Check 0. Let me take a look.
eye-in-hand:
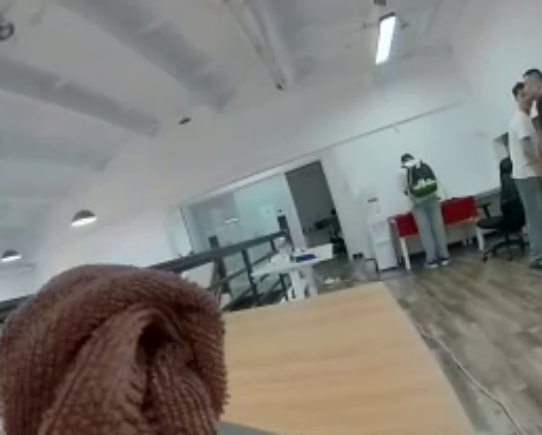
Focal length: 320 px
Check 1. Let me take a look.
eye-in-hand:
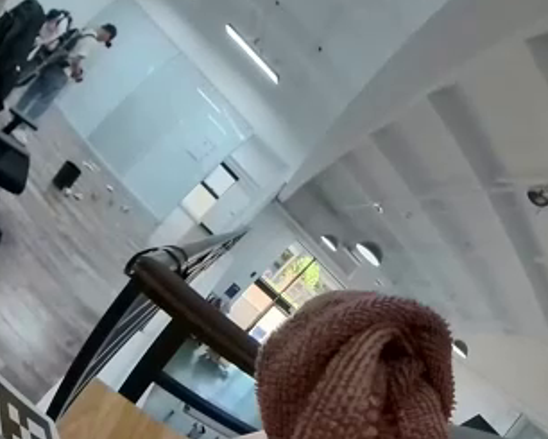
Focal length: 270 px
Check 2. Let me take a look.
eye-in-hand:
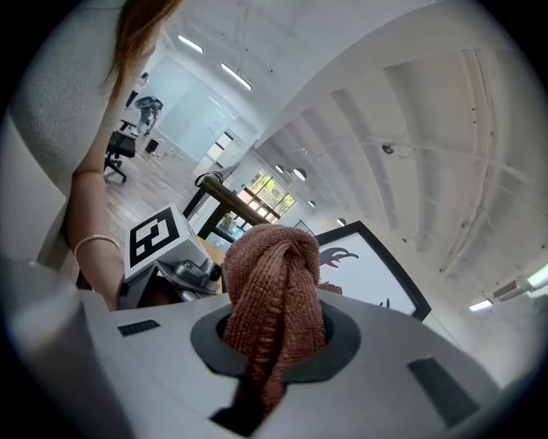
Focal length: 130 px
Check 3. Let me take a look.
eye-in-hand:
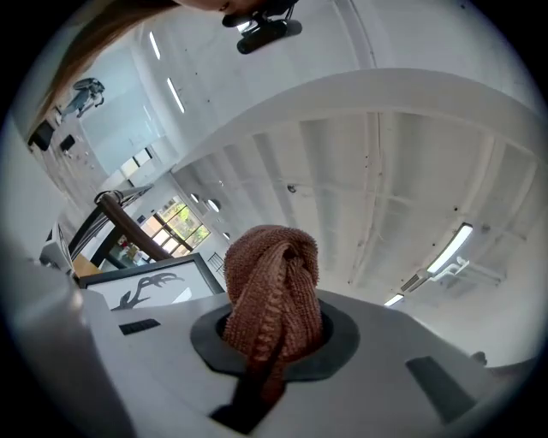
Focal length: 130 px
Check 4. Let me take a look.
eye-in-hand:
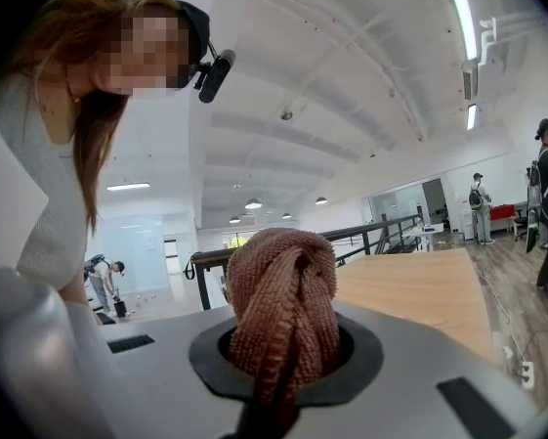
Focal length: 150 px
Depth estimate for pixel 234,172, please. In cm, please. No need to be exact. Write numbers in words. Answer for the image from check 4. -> Four hundred ninety-eight centimetres.
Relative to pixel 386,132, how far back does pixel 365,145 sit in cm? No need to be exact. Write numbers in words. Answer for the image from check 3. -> Thirty-four centimetres.
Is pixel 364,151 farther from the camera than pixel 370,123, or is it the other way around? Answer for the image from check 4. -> Pixel 364,151.
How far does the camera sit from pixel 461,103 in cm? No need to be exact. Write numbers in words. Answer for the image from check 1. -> Two hundred forty-eight centimetres.
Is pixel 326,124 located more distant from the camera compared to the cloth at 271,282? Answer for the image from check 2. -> Yes.
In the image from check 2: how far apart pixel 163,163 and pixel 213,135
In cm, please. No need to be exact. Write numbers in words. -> Two hundred fifty-eight centimetres.
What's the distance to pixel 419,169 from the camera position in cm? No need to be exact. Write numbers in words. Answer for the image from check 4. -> Three hundred fifty-one centimetres.
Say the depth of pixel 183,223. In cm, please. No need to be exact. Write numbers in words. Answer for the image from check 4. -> Five hundred thirty-six centimetres.
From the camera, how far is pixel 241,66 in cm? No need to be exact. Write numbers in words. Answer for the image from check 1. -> Four hundred seventy-four centimetres.
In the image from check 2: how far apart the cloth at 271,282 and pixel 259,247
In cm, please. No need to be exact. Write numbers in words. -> Two centimetres.
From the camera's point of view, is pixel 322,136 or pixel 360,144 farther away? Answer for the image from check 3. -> Pixel 322,136.
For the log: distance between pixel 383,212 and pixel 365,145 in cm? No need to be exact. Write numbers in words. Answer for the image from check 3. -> One hundred thirty-six centimetres.
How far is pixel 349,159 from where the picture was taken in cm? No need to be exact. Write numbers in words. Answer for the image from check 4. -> Five hundred two centimetres.
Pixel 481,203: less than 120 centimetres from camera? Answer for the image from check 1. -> No.
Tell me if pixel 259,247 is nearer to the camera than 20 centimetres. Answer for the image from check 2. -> Yes.
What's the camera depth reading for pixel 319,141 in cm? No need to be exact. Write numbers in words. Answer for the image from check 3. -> Two hundred thirteen centimetres.
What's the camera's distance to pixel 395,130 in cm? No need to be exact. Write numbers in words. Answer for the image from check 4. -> Three hundred twenty-two centimetres.
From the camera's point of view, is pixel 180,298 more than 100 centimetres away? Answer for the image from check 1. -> No.
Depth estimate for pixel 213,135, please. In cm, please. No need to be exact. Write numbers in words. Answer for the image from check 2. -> Four hundred fifteen centimetres.
